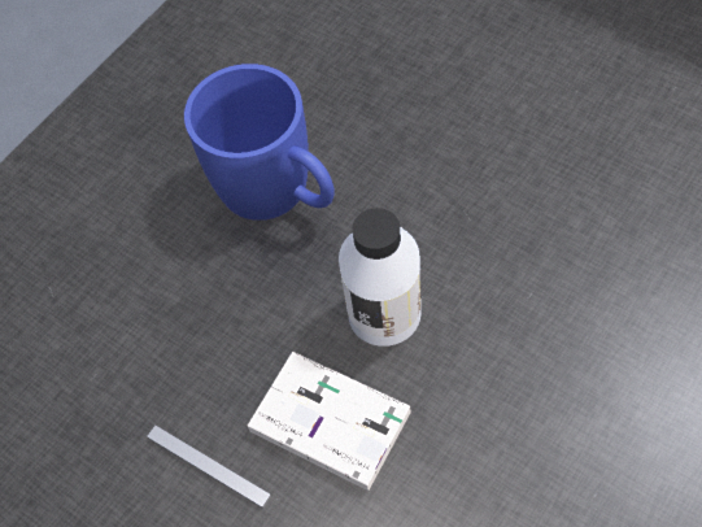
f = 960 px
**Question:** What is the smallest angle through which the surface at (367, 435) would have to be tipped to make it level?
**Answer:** 0 deg.

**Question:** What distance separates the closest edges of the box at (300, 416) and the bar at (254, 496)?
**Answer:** 3.0cm.

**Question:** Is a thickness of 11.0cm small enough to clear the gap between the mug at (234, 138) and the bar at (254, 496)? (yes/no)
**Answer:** Yes.

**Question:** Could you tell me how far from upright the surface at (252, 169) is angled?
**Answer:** 1 deg.

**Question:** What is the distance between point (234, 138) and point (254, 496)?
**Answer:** 28.5cm.

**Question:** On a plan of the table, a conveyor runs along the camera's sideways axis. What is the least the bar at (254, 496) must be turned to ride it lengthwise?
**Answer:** 32 deg.

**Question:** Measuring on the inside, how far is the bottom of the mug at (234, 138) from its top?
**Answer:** 8.7cm.

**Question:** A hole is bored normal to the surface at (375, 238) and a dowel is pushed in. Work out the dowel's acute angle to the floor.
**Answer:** 90 deg.

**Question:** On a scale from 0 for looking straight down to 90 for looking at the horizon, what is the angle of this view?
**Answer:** 31 deg.

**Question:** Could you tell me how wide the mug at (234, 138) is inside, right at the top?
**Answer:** 7.6cm.

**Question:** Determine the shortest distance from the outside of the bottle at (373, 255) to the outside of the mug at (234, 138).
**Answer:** 5.3cm.

